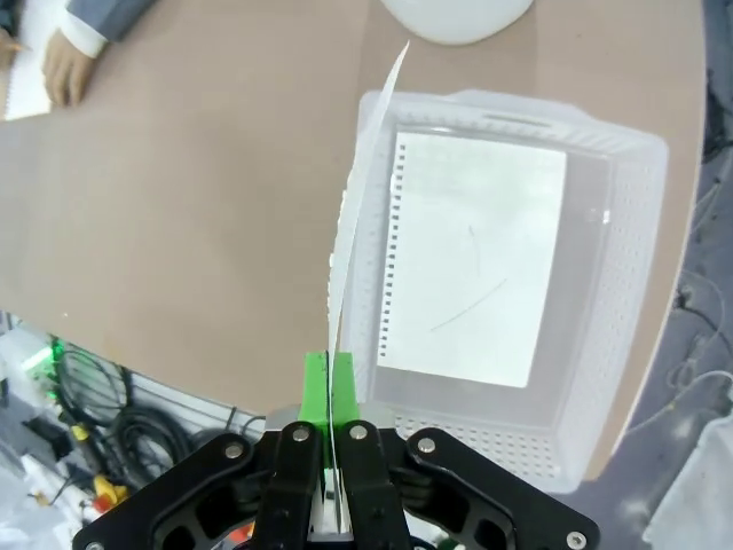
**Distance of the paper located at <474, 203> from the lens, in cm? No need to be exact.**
Estimated at 33 centimeters.

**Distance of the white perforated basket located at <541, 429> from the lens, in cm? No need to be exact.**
Estimated at 36 centimeters.

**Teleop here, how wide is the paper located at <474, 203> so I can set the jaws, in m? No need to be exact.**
About 0.14 meters across.

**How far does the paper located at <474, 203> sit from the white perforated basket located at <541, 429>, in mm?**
About 223 millimeters.

